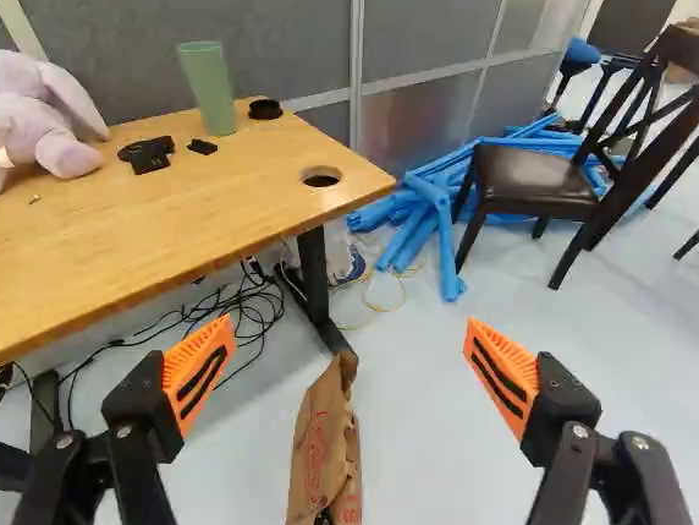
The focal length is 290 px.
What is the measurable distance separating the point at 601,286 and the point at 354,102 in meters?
1.334

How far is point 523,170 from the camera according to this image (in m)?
1.126

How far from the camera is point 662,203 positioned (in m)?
1.784

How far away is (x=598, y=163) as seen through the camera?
5.449 ft

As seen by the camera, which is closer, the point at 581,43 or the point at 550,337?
the point at 550,337

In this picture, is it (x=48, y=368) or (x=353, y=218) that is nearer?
(x=48, y=368)

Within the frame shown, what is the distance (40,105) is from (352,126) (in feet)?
2.984

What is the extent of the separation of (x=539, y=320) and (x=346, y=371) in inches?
35.54

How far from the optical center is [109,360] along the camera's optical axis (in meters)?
1.034

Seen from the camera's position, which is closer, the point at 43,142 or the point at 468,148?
the point at 43,142

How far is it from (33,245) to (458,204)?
5.023 ft

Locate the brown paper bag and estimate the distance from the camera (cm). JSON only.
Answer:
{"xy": [326, 455], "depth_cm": 60.2}

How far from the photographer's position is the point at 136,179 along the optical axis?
0.539 meters

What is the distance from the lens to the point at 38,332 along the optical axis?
31.9cm

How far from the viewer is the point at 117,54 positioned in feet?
2.166

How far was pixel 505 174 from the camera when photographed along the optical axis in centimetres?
110.5

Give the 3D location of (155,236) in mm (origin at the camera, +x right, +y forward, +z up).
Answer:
(-289, 433, 38)

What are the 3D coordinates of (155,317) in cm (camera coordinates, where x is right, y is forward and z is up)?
(-76.3, 113.9, -21.7)
